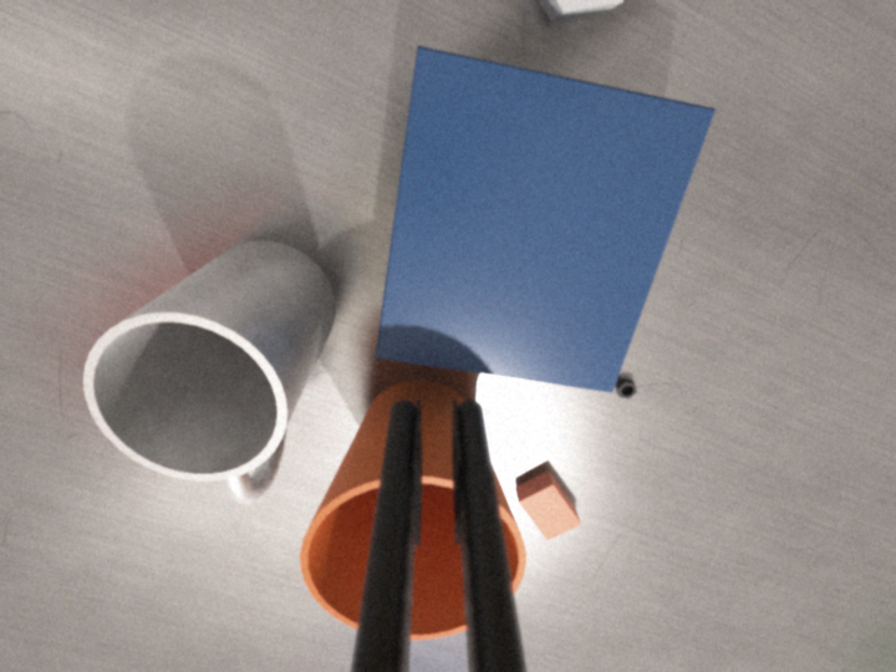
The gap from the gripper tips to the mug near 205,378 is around 0.167 m.
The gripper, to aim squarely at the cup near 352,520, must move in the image down.
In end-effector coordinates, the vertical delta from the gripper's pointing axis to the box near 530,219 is 0.020 m up.
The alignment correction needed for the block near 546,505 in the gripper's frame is 0.064 m to the right and 0.155 m down.
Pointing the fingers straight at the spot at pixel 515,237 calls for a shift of 0.031 m to the right and 0.013 m up.
